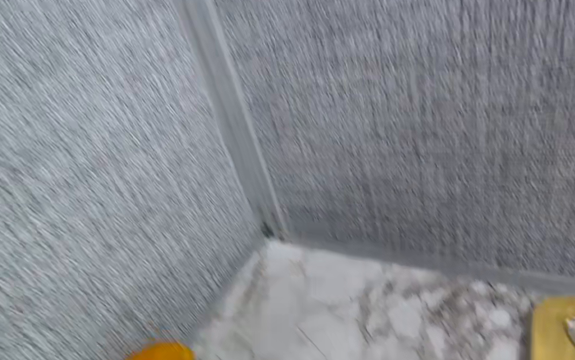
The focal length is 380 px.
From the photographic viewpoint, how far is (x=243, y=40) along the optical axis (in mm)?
522

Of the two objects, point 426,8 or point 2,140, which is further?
point 426,8

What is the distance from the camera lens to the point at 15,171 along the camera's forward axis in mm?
361

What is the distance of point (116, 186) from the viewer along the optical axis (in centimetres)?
45.5

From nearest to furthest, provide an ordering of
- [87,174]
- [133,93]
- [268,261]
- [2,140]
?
[2,140] < [87,174] < [133,93] < [268,261]

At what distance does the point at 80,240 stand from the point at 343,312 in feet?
1.061

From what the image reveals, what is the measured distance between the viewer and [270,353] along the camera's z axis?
0.450m

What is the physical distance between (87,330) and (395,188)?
427 mm

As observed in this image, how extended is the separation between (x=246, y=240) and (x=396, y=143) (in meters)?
0.277

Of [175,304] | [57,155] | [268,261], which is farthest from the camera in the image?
[268,261]

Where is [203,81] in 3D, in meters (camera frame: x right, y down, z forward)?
(-0.123, -0.131, 0.561)

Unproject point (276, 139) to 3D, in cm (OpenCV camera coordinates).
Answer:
(-1.9, -5.5, 58.5)

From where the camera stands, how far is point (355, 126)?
51.6 cm

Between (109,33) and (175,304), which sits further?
(175,304)

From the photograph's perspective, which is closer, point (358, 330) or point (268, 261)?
point (358, 330)

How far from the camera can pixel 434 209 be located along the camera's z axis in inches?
20.81

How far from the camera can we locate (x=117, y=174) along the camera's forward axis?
17.88 inches

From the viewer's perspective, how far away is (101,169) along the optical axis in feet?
1.431

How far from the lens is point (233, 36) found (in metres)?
0.526

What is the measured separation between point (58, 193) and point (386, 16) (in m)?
0.393

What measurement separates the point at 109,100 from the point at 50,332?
0.823 ft

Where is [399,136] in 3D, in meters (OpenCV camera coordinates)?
(0.139, -0.049, 0.497)

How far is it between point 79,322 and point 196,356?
14.6 cm
